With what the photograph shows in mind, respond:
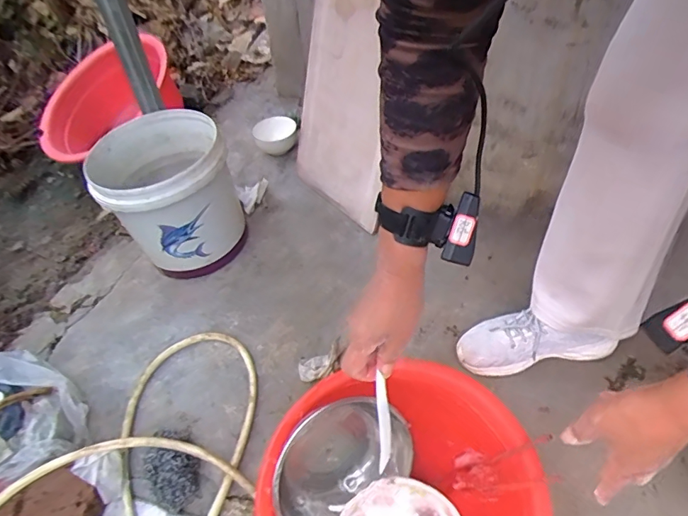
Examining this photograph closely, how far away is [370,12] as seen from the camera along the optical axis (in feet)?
3.292

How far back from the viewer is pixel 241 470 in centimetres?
75.8

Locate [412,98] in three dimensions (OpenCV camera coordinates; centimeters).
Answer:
(5.7, -13.4, 40.4)

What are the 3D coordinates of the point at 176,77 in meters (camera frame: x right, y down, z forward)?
(-0.617, -0.665, 1.776)

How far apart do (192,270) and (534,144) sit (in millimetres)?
743

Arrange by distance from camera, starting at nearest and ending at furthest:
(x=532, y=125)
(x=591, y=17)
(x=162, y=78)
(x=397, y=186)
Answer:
(x=397, y=186), (x=591, y=17), (x=532, y=125), (x=162, y=78)

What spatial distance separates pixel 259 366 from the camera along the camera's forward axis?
2.881 feet

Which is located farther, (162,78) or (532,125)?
(162,78)

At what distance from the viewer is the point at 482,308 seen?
93.0 centimetres

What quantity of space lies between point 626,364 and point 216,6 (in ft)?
7.513

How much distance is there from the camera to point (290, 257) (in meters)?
1.036

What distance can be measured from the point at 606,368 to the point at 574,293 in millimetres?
204

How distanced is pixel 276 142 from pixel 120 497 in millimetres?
859

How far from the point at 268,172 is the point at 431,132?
3.008ft

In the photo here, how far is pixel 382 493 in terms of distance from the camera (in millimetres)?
655

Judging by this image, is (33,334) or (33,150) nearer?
(33,334)

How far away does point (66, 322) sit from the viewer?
0.994 metres

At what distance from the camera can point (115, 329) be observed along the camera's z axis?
0.953m

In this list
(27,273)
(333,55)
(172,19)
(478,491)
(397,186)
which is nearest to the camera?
(397,186)

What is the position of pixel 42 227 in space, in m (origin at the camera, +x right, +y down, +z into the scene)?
(-0.868, -0.087, 1.386)

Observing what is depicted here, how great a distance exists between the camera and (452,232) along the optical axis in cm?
46.7

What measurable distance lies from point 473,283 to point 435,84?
62.6 centimetres

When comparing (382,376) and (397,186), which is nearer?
(397,186)
